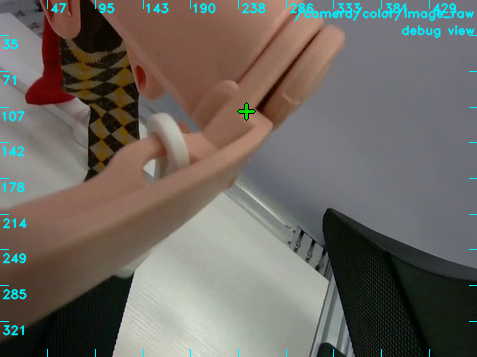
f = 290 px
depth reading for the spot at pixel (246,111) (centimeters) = 8.2
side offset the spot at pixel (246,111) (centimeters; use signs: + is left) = -0.5
